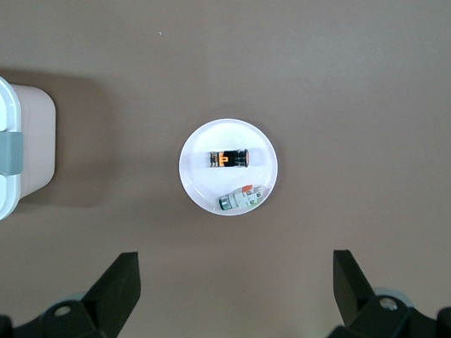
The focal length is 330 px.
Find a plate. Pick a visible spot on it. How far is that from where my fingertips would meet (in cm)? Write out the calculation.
Where the fingertips would meet: pixel (235, 257), depth ≈ 16.4 cm
Plate: pixel (205, 183), depth ≈ 63.6 cm
Forward = object depth - fingertip depth = 63.6 - 16.4 = 47.2 cm
Right of the fingertips ≈ -8.9 cm
Down from the fingertips ≈ 2.9 cm
Distance = √(forward² + right² + down²) = √(47.2² + (-8.9)² + 2.9²) = 48.1 cm
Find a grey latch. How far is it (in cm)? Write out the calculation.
Pixel: (8, 142)
Opposite edges: (8, 132), (8, 174)
Span in the image = 174 - 132 = 42 px
Actual span ≈ 6.3 cm
Depth = focal length · actual span / span in the image = 330 · 6.3 / 42 = 49.5 cm
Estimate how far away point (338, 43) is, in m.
0.60
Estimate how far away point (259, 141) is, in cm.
62.0
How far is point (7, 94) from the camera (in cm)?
48.0
